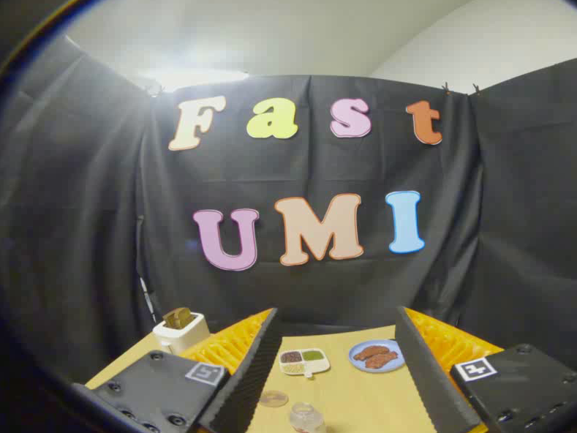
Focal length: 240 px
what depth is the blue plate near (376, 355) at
616 millimetres
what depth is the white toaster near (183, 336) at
609 millimetres
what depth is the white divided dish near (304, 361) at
648 millimetres
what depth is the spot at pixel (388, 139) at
947 millimetres
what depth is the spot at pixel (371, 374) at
540 millimetres
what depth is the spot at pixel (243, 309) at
1015 millimetres
